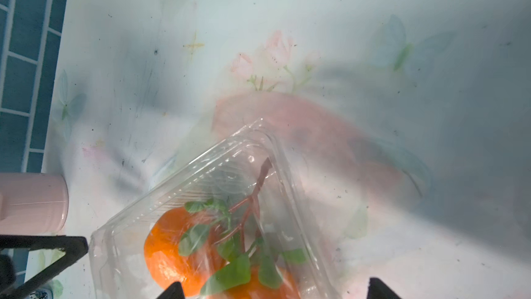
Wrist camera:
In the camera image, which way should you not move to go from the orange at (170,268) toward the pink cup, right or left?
Right.
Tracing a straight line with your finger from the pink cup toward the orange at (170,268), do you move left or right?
Right.
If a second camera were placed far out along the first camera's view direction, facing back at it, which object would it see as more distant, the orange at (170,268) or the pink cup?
The orange.
